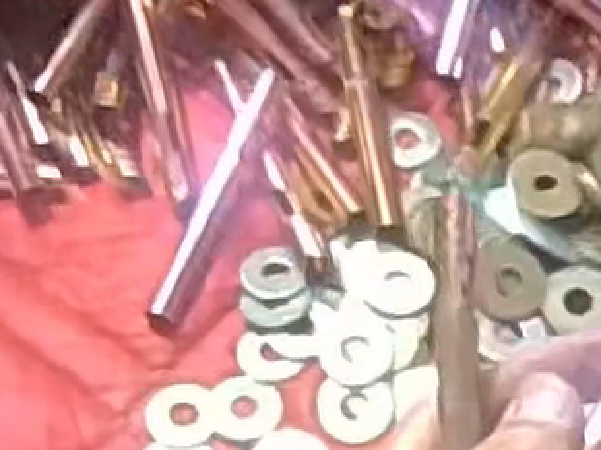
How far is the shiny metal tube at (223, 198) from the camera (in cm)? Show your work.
Edge pixels: (274, 69), (160, 327)
Real size ≈ 8.8 cm
Size in the image = √((274 − 160)² + (327 − 69)²) = 282 px
Focal length ≈ 1430 px
Depth = focal length × real size ÷ size in the image = 1430 × 8.8 ÷ 282 = 44.6 cm
